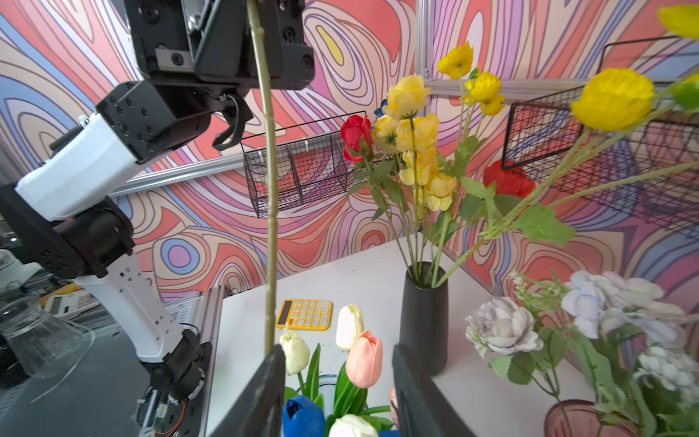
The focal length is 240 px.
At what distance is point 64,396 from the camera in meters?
0.561

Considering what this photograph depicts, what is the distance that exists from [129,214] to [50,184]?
413 millimetres

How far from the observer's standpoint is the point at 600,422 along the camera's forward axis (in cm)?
23.8

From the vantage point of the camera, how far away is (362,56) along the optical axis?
0.671 m

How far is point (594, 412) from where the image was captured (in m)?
0.243

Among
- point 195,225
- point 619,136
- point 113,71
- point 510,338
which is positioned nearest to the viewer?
point 619,136

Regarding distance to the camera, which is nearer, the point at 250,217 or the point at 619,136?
the point at 619,136

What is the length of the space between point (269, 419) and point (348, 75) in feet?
2.430

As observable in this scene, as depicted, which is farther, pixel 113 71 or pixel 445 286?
pixel 113 71

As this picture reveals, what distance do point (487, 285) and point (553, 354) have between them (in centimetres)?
46.0

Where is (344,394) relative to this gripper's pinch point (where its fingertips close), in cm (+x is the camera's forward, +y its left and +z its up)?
(16.3, -0.7, -12.3)

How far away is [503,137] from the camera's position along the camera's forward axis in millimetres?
558

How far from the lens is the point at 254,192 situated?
2.297 feet

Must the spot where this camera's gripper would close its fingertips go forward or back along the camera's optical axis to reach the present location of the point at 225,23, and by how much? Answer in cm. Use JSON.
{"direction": "forward", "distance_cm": 2.2}

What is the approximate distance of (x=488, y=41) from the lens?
53.3 cm

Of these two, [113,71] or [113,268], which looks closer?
[113,268]

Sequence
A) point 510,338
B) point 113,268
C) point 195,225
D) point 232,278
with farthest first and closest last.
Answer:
point 232,278 → point 195,225 → point 113,268 → point 510,338

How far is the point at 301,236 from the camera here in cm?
83.5

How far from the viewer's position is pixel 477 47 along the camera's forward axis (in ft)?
1.839

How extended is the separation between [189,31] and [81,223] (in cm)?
34.9

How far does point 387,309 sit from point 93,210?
608 millimetres

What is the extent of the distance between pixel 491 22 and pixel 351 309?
0.624m

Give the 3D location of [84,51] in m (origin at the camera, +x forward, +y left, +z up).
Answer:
(0.494, 0.511, 0.315)

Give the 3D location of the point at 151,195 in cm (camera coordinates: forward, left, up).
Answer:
(64.2, 48.8, 5.5)

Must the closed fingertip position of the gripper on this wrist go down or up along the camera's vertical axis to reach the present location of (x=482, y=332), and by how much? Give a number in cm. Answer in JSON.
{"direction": "down", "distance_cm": 6.4}

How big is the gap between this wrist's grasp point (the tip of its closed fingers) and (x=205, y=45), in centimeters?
14.9

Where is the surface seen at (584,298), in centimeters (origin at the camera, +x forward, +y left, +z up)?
(23.2, -23.5, -7.1)
